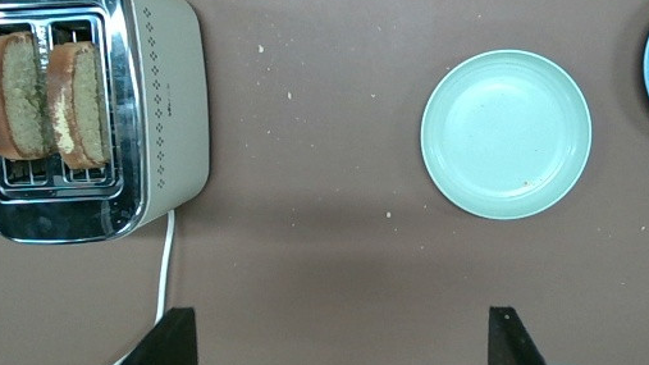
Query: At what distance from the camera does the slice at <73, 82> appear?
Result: 14.9 in
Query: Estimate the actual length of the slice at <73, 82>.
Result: 4.0 in
